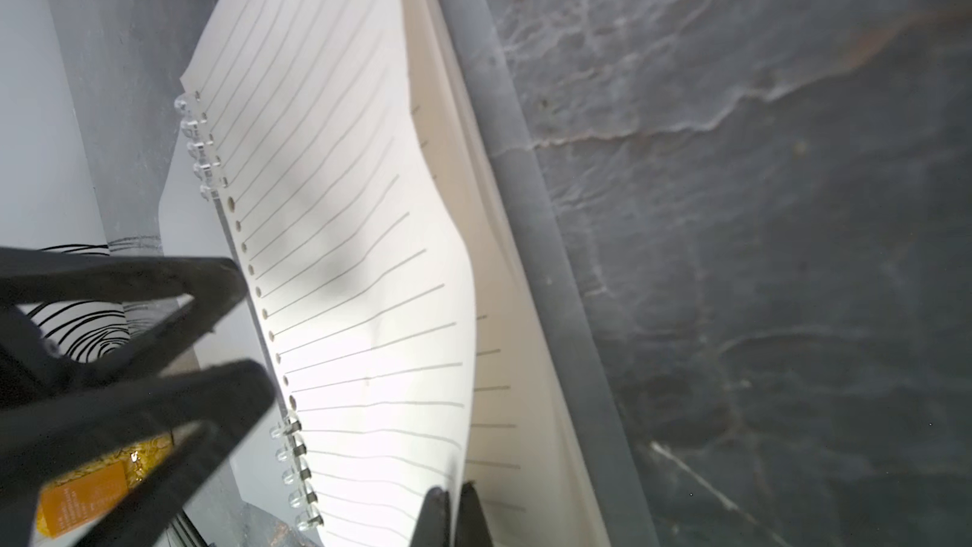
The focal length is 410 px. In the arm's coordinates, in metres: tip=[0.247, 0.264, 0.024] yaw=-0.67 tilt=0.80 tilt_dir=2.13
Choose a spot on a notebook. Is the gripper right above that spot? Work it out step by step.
Notebook: pixel (335, 146)
Spot straight below the gripper: (497, 469)
Error right in the picture ≈ -0.050 m
Error up in the picture ≈ 0.078 m
Picture right, in the arm's axes = (cos(yaw), sin(yaw)) = (cos(-0.67), sin(-0.67)) = (0.784, -0.621)
Picture up, in the arm's axes = (-sin(yaw), cos(yaw)) = (0.621, 0.784)
Move = error right × picture right + error up × picture up = -0.050 × (0.784, -0.621) + 0.078 × (0.621, 0.784) = (0.009, 0.092) m
Goal = tip + move = (0.247, 0.264) + (0.009, 0.092) = (0.256, 0.356) m
Length of the move = √(0.009² + 0.092²) = 0.092 m
Lined up (within 0.02 m)? 0.092 ≥ 0.02, so no
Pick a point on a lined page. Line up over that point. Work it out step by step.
Lined page: pixel (355, 264)
Spot straight below the gripper: (497, 469)
Error right in the picture ≈ -0.044 m
Error up in the picture ≈ 0.046 m
Picture right, in the arm's axes = (cos(yaw), sin(yaw)) = (cos(-0.67), sin(-0.67)) = (0.784, -0.621)
Picture up, in the arm's axes = (-sin(yaw), cos(yaw)) = (0.621, 0.784)
Move = error right × picture right + error up × picture up = -0.044 × (0.784, -0.621) + 0.046 × (0.621, 0.784) = (-0.006, 0.063) m
Goal = tip + move = (0.247, 0.264) + (-0.006, 0.063) = (0.241, 0.327) m
Length of the move = √((-0.006)² + 0.063²) = 0.063 m
Lined up before the move (within 0.02 m)? 0.063 ≥ 0.02, so no
